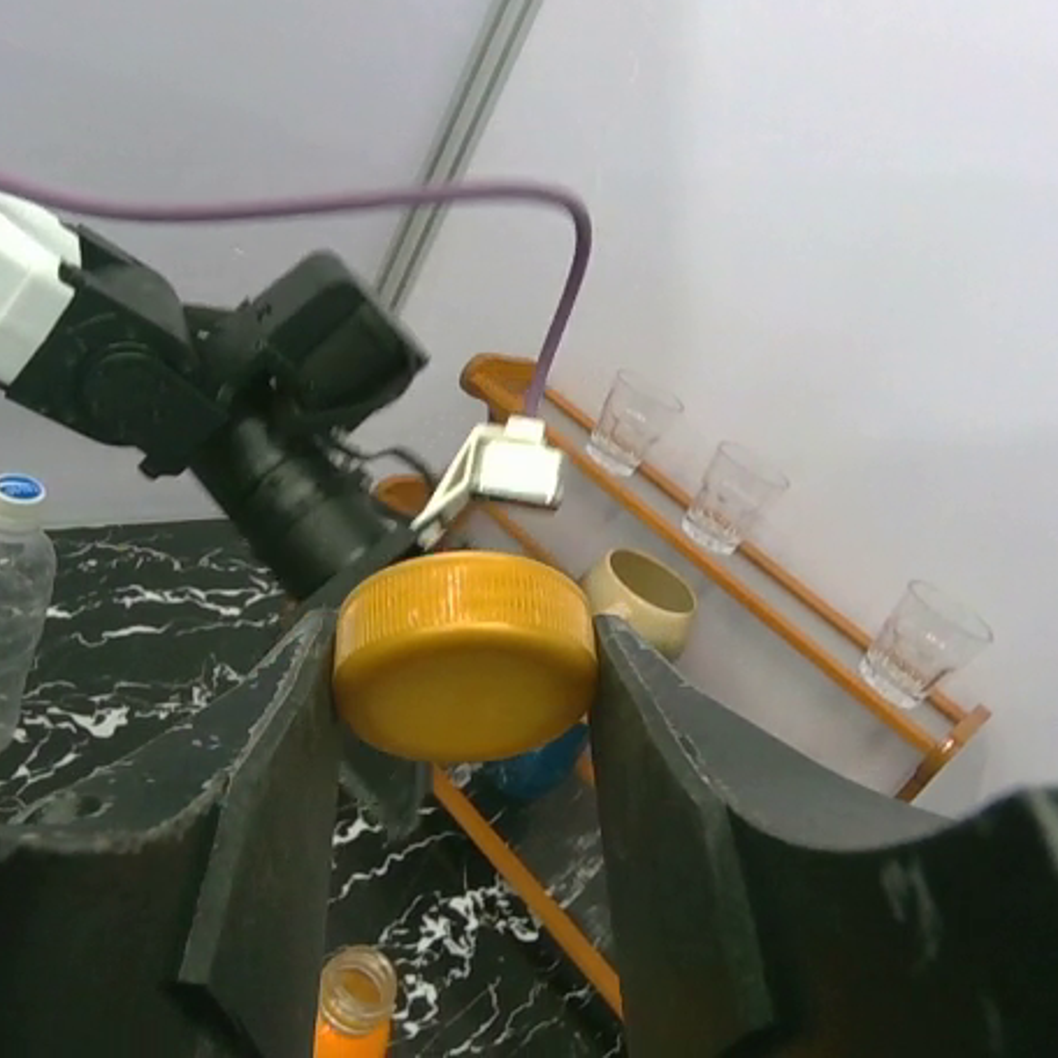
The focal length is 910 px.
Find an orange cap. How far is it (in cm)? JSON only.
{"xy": [462, 646], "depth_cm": 11.9}
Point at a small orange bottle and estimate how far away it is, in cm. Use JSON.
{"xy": [360, 987], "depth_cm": 47.4}
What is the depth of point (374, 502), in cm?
41.7
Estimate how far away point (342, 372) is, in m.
0.430
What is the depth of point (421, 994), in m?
0.610
